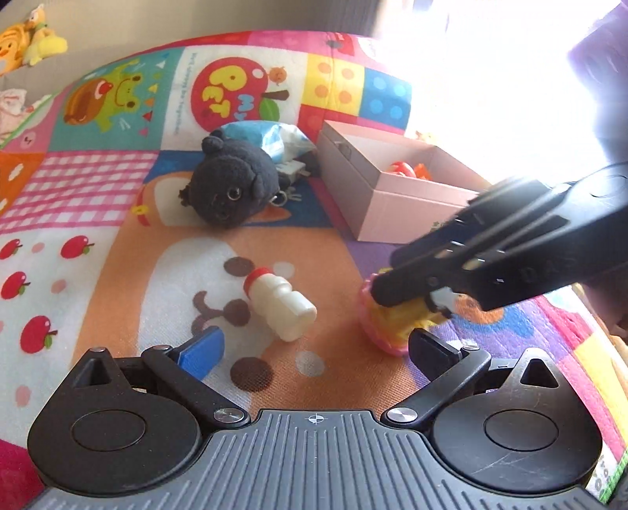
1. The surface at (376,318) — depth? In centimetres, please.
About 15.8 cm from the camera.
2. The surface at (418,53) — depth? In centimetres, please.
About 46.3 cm from the camera.
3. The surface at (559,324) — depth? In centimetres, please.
About 22.7 cm from the camera.
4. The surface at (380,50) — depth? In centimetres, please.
About 43.1 cm from the camera.
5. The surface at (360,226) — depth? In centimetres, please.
About 25.5 cm from the camera.
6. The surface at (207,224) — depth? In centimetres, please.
About 24.0 cm from the camera.
